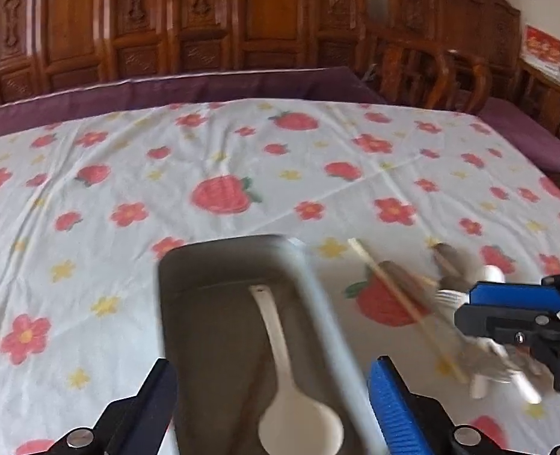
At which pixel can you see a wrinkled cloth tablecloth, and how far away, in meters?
(83, 199), 0.425 meters

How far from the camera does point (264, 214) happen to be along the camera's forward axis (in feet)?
1.382

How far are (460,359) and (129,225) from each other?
36.7cm

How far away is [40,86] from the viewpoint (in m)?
1.070

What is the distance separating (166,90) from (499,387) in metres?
1.082

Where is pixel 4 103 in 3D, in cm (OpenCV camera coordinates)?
(-102.2, -50.4, 105.3)

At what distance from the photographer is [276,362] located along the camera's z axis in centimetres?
27.4

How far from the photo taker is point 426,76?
36.13 inches

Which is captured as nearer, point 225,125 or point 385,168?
point 385,168

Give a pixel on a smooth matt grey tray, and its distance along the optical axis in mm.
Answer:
(179, 319), 301 mm

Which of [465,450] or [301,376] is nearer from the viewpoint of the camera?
[465,450]

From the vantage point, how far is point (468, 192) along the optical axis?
510 millimetres

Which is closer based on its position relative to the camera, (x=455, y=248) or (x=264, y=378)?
(x=264, y=378)

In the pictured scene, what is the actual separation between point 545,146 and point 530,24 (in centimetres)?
85.8

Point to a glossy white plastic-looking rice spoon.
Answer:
(296,418)

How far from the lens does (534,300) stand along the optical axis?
0.162 meters

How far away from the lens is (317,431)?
0.757 feet

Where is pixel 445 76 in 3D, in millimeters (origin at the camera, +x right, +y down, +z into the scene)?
(405, -384, 800)

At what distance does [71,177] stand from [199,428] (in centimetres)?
39.5

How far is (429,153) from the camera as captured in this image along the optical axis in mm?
590
